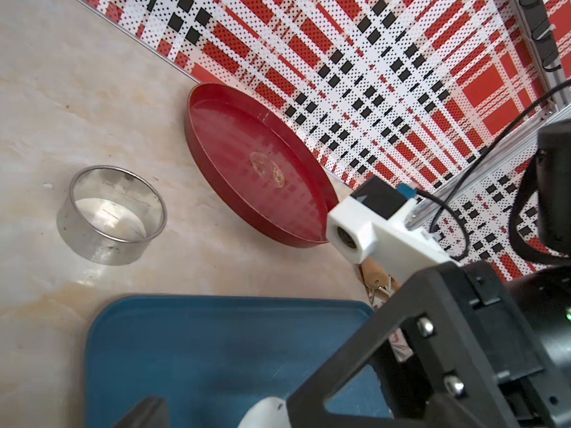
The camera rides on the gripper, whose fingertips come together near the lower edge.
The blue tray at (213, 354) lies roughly 0.175 m from the fingertips.
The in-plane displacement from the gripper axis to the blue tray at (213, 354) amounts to 0.065 m to the left and 0.105 m down.
